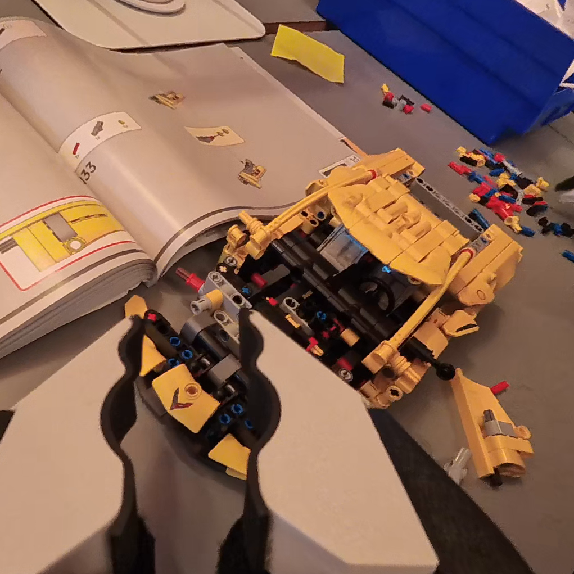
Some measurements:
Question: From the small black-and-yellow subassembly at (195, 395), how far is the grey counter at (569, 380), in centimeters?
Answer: I'd say 28.0 cm.

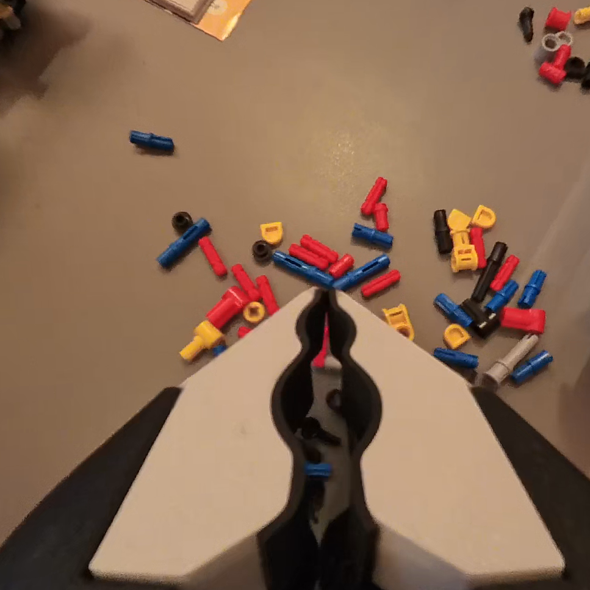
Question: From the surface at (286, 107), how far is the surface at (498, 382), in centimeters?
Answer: I'd say 13.5 cm.

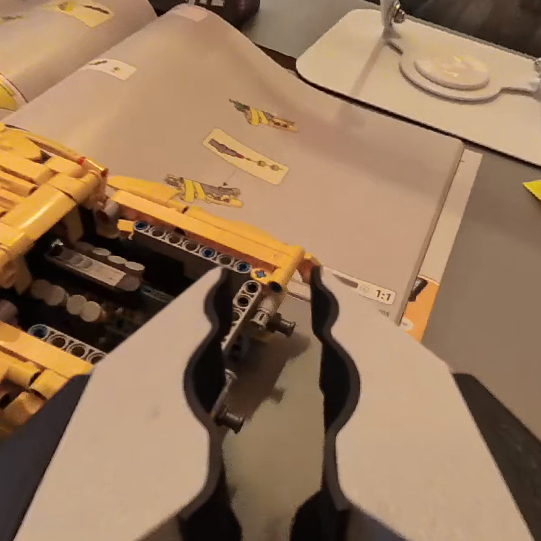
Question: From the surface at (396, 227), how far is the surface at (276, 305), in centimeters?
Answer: I'd say 12.7 cm.

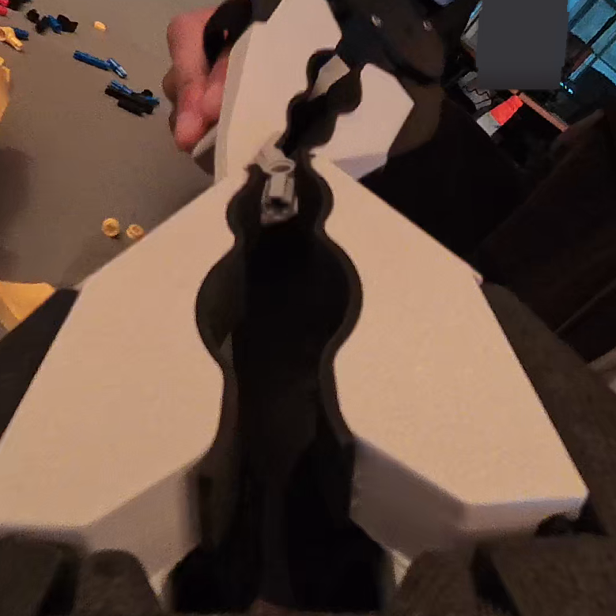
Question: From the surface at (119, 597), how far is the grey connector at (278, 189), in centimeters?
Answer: I'd say 9.7 cm.

